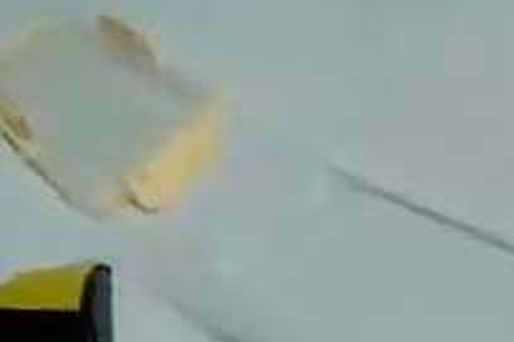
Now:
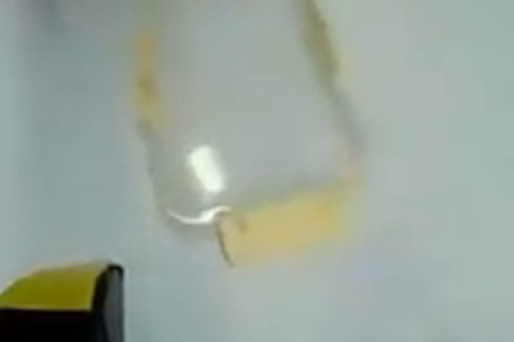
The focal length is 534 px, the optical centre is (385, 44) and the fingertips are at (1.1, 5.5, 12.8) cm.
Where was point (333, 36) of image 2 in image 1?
[144, 35]
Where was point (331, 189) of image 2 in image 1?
[193, 126]
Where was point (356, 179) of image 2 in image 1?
[216, 113]
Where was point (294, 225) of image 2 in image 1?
[183, 160]
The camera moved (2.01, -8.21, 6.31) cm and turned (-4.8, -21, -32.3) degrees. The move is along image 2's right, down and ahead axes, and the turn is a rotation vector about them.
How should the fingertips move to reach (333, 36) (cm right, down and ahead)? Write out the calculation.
In image 1: (144, 35)
Lens distortion: too large to triangulate
Depth by eye ≈ 31.5 cm
Right of the camera = (x − centre x) × depth ÷ focal length = (333 − 385) × 31.5 ÷ 534 = -3.1 cm
Down from the camera = (y − centre y) × depth ÷ focal length = (36 − 44) × 31.5 ÷ 534 = -0.5 cm
From the fingertips = (right, down, depth) − fingertips = (-3.1, -0.5, 31.5) − (1.1, 5.5, 12.8) = (-4.2, -6.0, 18.7) cm
Between the fingers? no
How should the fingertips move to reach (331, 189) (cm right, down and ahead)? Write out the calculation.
In image 1: (193, 126)
Lens distortion: noticeable, but triangulation still works here
With the camera's turn undone = (193, 126) rotated by (4.8, 21, 32.3) degrees = (386, 23)
Parallax in y = 23 − 189 = -166 px
Pixels from centre = 23 − 44 = -21 px
Depth = (focal length × move down − pixels from centre × move ahead) ÷ parallax = (534 × (-8.21) − (-21) × 6.31) ÷ (-166) = (-4384.14 − (-132.51)) ÷ (-166) = -4251.63 ÷ (-166) = 25.6 cm
Right of the camera ≈ -2.7 cm
Down from the camera ≈ 7.2 cm
From the fingertips = (right, down, depth) − fingertips = (-2.7, 7.2, 25.6) − (1.1, 5.5, 12.8) = (-3.8, 1.7, 12.8) cm
Between the fingers? no
